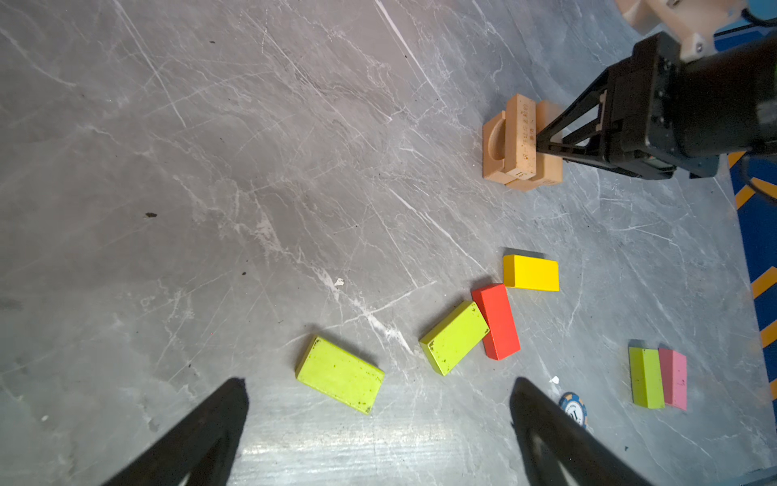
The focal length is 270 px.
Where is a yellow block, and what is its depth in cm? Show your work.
Pixel: (532, 274)
Edges: (529, 289), (532, 257)
Span in the image = sqrt((532 - 529)**2 + (289 - 257)**2) = 32 px
True span ~ 3.1 cm
Distance = focal length * true span / span in the image = 270 * 3.1 / 32 = 26.2 cm
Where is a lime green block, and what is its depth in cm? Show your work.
Pixel: (330, 370)
Edges: (303, 355), (376, 395)
Span in the image = sqrt((376 - 303)**2 + (395 - 355)**2) = 83 px
True span ~ 6.2 cm
Distance = focal length * true span / span in the image = 270 * 6.2 / 83 = 20.2 cm
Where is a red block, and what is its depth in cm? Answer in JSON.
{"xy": [500, 341], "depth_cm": 25.0}
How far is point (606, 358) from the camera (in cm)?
31.5
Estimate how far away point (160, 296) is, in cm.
18.1
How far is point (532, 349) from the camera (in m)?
0.280
